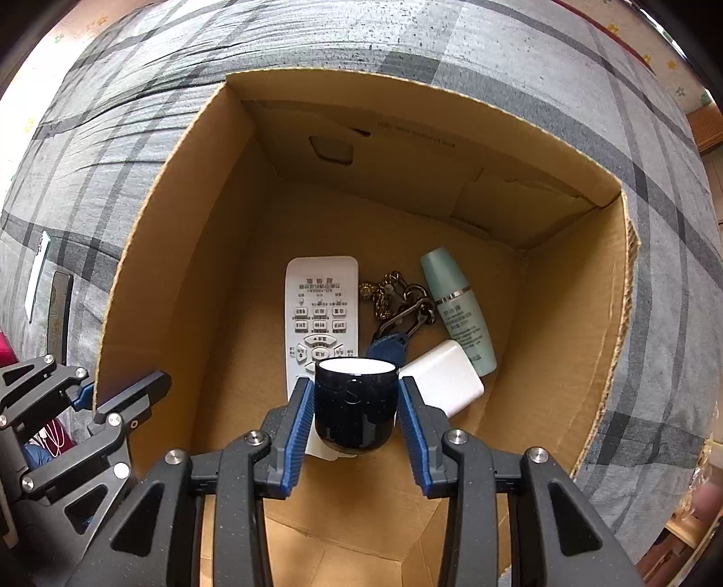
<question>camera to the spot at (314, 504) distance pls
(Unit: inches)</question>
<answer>7.3 in or so.</answer>
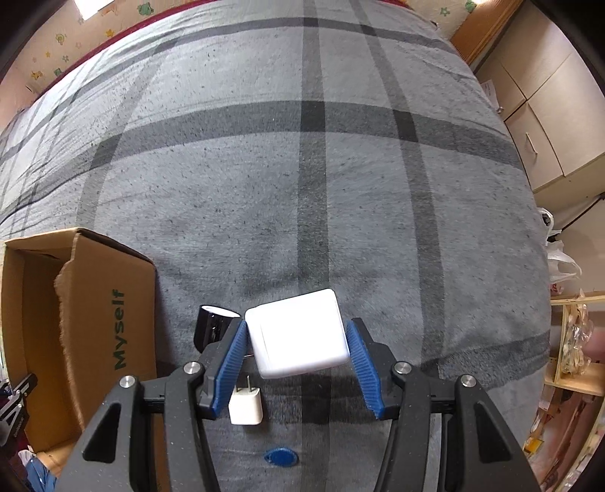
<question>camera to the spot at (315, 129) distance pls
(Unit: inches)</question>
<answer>9.1 in or so.</answer>
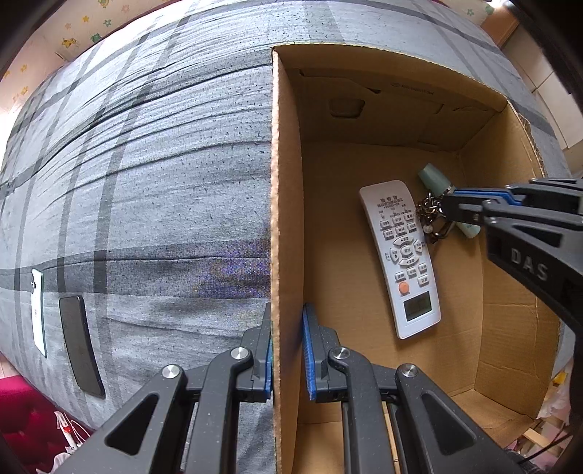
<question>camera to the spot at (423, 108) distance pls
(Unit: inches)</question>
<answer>5.6 in or so.</answer>
